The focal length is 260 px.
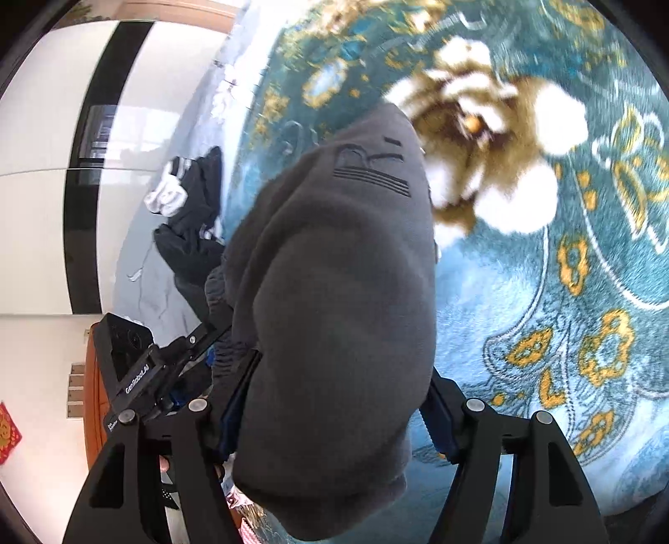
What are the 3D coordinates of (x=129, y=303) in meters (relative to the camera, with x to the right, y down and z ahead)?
(-0.909, 0.124, 0.869)

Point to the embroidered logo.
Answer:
(368, 166)

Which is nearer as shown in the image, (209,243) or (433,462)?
(433,462)

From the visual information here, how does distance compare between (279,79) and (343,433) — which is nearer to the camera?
(343,433)

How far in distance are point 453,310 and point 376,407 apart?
7.8 centimetres

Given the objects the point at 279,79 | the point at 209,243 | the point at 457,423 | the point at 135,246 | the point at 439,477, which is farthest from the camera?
the point at 135,246

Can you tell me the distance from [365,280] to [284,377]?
0.04m

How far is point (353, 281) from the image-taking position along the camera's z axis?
87 mm

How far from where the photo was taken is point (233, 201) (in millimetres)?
426

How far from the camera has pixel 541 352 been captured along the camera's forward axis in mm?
87

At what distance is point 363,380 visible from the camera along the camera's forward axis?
75mm

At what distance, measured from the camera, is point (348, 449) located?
0.07 meters

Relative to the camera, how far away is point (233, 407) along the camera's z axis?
7.2 centimetres

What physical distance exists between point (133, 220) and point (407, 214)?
106.4cm

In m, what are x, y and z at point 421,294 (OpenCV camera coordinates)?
(0.031, 0.008, 0.089)

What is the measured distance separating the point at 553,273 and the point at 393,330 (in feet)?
0.27

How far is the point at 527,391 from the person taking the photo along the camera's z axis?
0.09 metres

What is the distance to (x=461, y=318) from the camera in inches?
4.85
